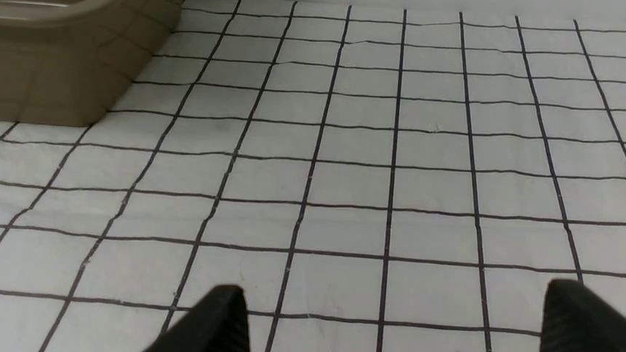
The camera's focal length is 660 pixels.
Which of the surface at (485,252) and the surface at (592,113) is the camera farther from?

The surface at (592,113).

What's the range from the camera to the surface at (394,68)?

~0.49 metres.

Is it the surface at (118,110) or the surface at (503,23) that's farther from the camera?

The surface at (503,23).

camera to the surface at (534,259) distance pls

~0.33 metres.

How far is the surface at (590,61) from me, looking through this camera?

~0.49 metres.

